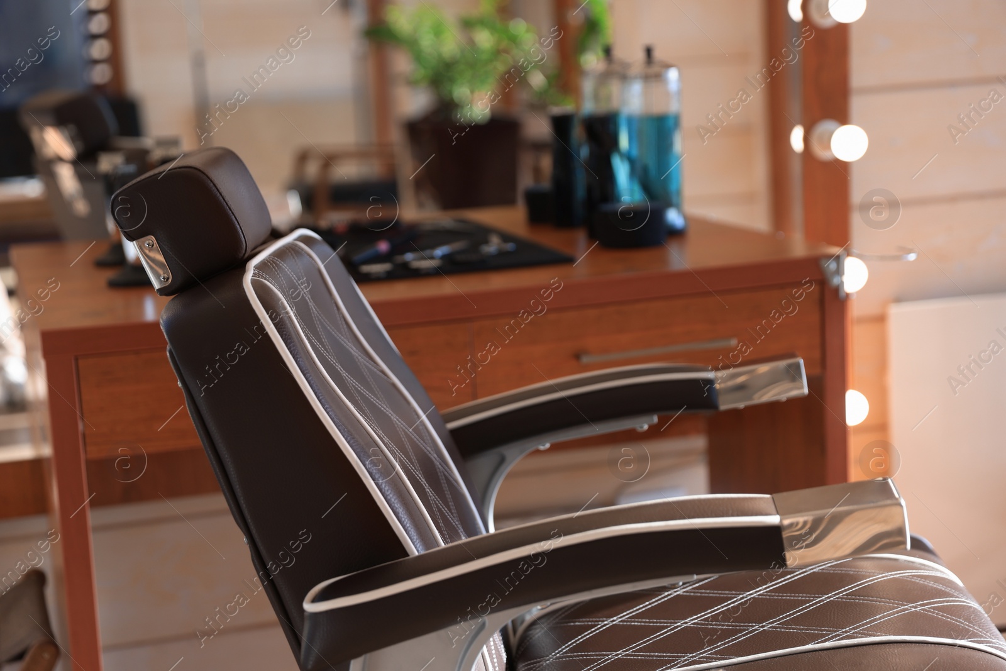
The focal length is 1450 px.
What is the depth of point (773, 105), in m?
2.563
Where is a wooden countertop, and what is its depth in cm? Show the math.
Position in the image: (464, 291)
Opposite edges: (23, 297), (832, 255)
Size in the image = √((832 − 23)² + (297 − 255)²) = 810 px
True size ≈ 102.7 cm
Depth = focal length × true size ÷ size in the image = 1450 × 102.7 ÷ 810 = 183.8 cm
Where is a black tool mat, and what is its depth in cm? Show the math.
Position in the image: (431, 244)
Opposite edges: (322, 238), (571, 256)
Size in the image = √((571 − 322)² + (256 − 238)²) = 250 px
True size ≈ 34.2 cm
Depth = focal length × true size ÷ size in the image = 1450 × 34.2 ÷ 250 = 198.4 cm
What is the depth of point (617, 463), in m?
2.245
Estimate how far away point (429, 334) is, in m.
1.772
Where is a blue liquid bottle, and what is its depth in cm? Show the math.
Position in the image: (656, 137)
Opposite edges: (648, 46), (670, 231)
Size in the image = √((670 − 648)² + (231 − 46)²) = 186 px
True size ≈ 27.1 cm
Depth = focal length × true size ÷ size in the image = 1450 × 27.1 ÷ 186 = 211.3 cm
